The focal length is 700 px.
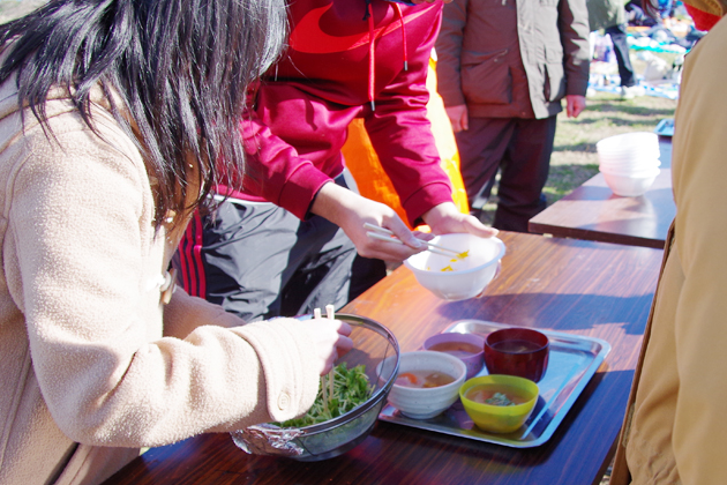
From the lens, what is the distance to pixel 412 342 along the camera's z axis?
5.34ft

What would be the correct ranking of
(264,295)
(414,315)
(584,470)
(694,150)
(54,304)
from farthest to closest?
(264,295), (414,315), (584,470), (54,304), (694,150)

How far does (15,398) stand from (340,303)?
1.42 m

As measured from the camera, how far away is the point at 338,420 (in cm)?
113

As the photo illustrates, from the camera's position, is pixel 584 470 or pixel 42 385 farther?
pixel 584 470

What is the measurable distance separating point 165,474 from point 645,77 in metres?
9.29

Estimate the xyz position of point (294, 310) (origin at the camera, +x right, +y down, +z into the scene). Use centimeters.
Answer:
(-24, 23, 240)

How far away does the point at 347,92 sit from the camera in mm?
2118

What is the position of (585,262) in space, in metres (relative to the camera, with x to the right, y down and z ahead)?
(0.65, 0.06, 2.03)

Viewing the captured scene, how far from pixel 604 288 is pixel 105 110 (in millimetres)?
1355

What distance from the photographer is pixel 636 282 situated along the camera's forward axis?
6.15ft

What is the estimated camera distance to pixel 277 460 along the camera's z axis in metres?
1.24

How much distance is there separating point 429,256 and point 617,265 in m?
0.62

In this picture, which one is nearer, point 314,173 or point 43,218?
point 43,218

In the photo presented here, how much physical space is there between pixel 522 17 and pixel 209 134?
3257mm

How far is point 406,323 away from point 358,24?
84 cm

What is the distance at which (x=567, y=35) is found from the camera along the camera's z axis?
418 cm

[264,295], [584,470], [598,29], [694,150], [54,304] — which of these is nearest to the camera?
[694,150]

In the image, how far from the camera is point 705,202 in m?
0.64

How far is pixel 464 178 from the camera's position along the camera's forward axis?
4313 millimetres

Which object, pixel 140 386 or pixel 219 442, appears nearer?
pixel 140 386

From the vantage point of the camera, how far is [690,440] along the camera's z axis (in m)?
0.66

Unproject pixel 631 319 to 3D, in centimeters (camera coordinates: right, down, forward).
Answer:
(65, 19, 167)
